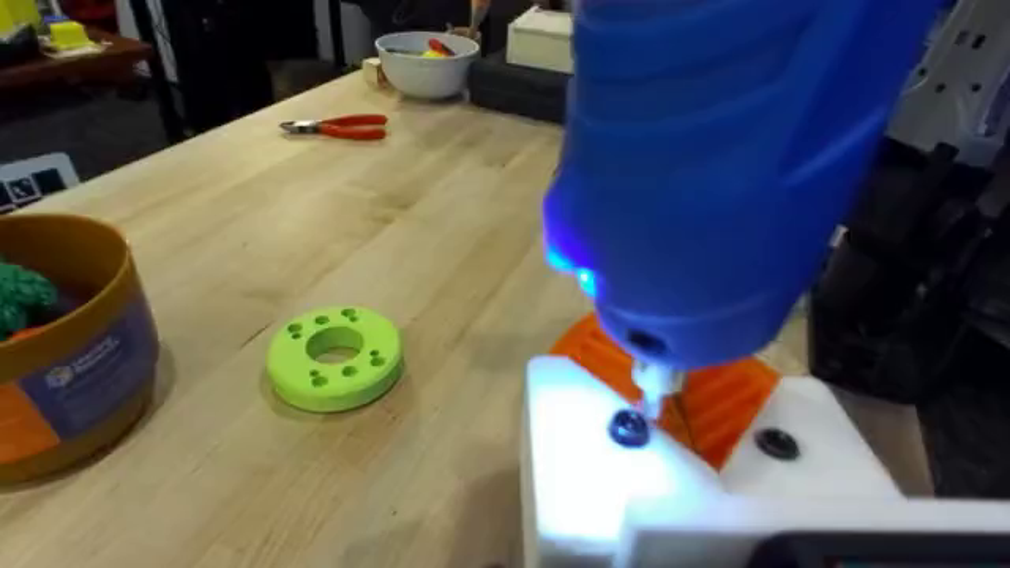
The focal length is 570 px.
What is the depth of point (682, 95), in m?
0.088
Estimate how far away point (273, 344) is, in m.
0.383
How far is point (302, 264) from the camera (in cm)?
49.7
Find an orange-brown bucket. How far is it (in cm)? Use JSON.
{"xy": [63, 347], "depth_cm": 27.8}
